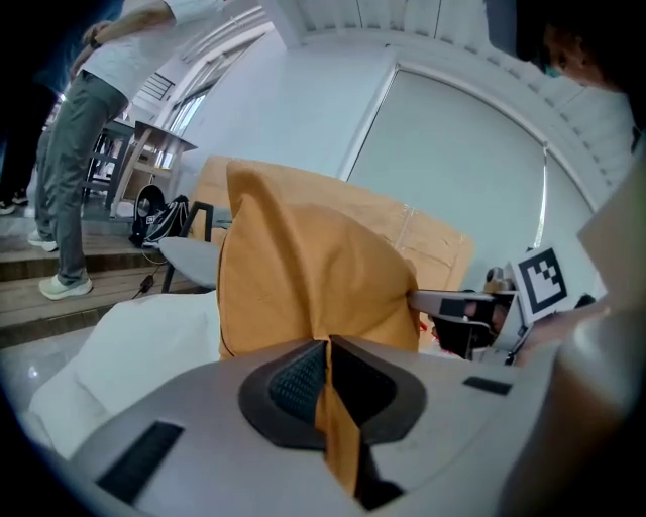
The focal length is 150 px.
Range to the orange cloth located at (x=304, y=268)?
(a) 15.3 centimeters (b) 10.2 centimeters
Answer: b
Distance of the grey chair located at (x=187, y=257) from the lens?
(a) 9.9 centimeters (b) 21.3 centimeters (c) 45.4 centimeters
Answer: c
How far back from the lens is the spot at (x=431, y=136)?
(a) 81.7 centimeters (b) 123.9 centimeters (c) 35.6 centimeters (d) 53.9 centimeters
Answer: a
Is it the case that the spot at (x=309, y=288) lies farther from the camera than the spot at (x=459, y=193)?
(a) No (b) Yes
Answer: a
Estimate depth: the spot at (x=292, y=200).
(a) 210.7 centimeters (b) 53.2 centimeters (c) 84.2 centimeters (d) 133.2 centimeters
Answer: c
